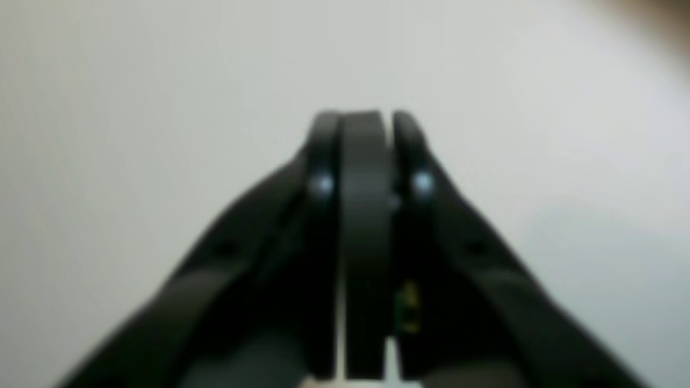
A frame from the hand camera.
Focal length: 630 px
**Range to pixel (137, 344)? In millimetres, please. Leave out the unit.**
69

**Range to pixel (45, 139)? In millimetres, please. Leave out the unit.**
236

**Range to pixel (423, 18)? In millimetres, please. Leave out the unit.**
188

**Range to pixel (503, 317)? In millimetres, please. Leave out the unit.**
71

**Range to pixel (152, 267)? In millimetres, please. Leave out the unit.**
210

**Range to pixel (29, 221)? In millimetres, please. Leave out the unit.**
232

